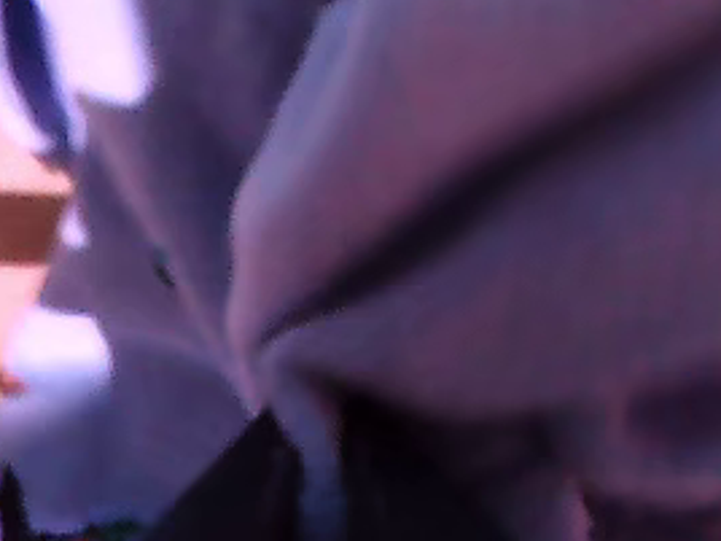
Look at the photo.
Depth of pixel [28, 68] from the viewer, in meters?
0.173 meters

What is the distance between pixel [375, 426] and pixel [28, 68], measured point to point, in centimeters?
8.3 centimeters

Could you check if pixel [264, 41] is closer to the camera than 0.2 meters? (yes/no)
yes

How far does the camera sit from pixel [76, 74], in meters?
0.168 meters

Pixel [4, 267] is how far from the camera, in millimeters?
190 millimeters

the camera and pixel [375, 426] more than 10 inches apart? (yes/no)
no

